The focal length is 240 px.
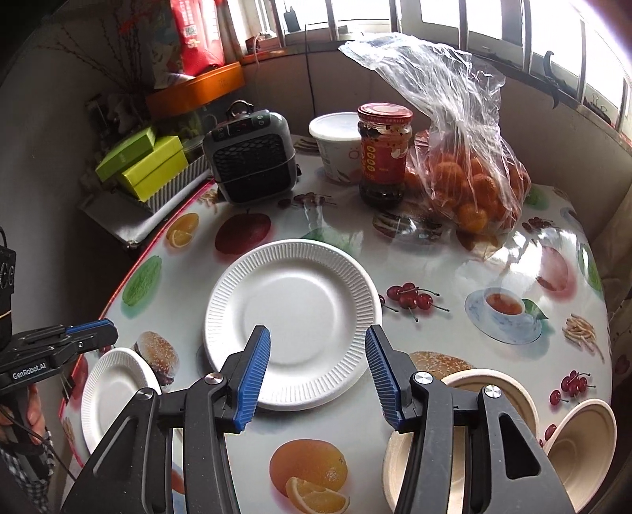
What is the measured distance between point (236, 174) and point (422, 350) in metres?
0.31

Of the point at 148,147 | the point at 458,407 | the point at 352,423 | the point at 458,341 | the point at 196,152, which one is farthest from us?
the point at 196,152

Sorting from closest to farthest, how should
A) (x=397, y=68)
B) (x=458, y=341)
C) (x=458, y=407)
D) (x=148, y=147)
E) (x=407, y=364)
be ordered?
(x=458, y=407)
(x=407, y=364)
(x=458, y=341)
(x=397, y=68)
(x=148, y=147)

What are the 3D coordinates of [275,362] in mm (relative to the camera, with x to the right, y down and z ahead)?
(-38, 88, 214)

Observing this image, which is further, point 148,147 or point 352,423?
point 148,147

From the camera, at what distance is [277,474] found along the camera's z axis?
0.495 feet

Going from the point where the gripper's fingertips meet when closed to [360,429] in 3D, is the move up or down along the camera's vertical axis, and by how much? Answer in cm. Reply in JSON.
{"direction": "down", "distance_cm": 9.9}

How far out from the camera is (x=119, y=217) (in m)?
0.46

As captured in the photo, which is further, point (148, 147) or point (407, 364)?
point (148, 147)

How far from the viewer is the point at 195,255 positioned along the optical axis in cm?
31.7

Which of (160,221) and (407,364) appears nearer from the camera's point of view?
(407,364)

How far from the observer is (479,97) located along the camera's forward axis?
0.22m

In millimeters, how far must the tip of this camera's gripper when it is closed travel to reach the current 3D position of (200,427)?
85

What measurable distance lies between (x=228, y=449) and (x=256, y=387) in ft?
0.51

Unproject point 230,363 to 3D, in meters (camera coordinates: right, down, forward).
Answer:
(-0.034, 0.037, 0.087)

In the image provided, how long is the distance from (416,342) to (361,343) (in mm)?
54

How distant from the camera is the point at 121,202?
1.695 ft

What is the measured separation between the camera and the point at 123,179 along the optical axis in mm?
387

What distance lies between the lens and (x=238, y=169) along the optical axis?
299 mm

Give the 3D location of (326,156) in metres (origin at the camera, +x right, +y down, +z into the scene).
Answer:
(0.016, -0.167, 0.337)

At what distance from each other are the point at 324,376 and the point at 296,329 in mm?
56

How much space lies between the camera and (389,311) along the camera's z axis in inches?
9.11

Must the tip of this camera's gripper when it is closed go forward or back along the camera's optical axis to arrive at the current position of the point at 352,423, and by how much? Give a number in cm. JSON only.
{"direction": "forward", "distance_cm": 4.4}

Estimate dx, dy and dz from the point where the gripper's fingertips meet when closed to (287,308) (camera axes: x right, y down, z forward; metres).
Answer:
(-0.030, 0.004, 0.116)

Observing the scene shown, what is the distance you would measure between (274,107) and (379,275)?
22.14 inches

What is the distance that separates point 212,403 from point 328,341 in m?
0.17

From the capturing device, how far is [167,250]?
332 mm
